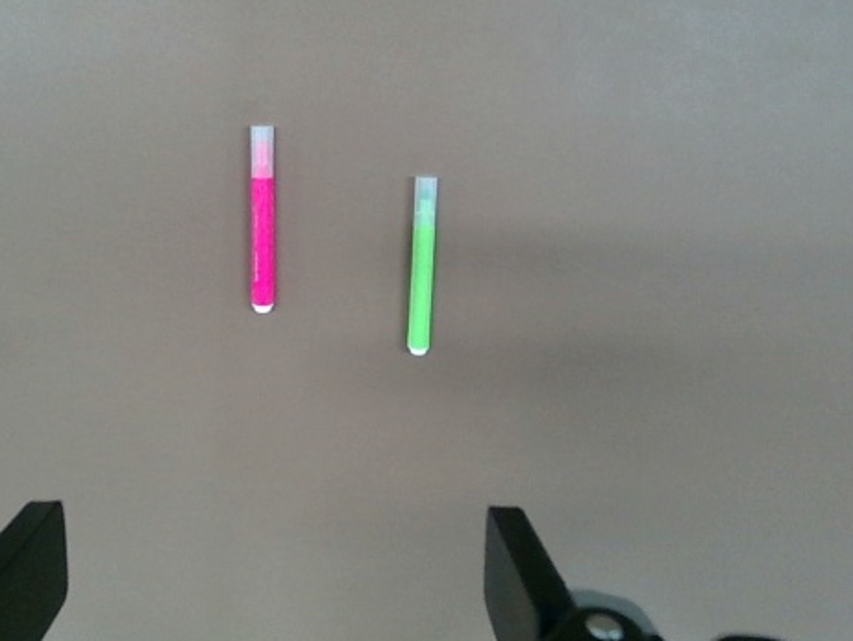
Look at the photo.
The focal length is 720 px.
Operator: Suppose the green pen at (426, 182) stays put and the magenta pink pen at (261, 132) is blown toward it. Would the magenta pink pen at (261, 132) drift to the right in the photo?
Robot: Yes.
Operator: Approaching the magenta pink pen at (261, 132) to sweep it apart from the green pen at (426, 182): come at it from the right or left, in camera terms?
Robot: Right.
